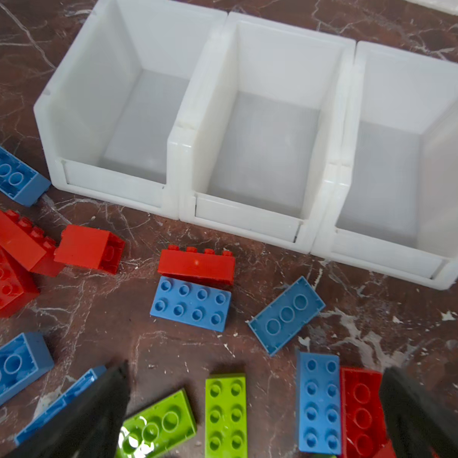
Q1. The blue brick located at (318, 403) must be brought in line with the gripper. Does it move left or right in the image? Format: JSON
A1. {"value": "left"}

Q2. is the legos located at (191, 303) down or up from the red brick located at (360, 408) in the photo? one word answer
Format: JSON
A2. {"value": "up"}

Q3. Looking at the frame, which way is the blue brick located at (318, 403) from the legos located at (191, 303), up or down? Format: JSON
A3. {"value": "down"}

